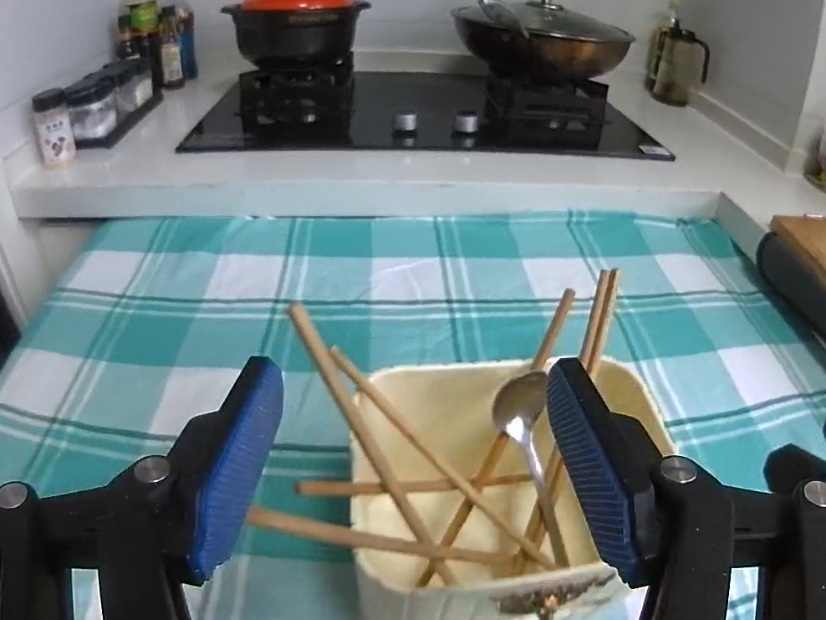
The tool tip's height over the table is twenty-three centimetres.
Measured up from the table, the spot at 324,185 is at four centimetres.
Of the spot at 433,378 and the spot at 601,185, the spot at 601,185 is lower.
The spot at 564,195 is three centimetres above the table.
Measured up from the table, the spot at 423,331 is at zero centimetres.
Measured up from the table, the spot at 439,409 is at nine centimetres.
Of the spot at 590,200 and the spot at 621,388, the spot at 590,200 is lower.
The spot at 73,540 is twenty-five centimetres above the table.
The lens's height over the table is thirty-three centimetres.
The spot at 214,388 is zero centimetres above the table.
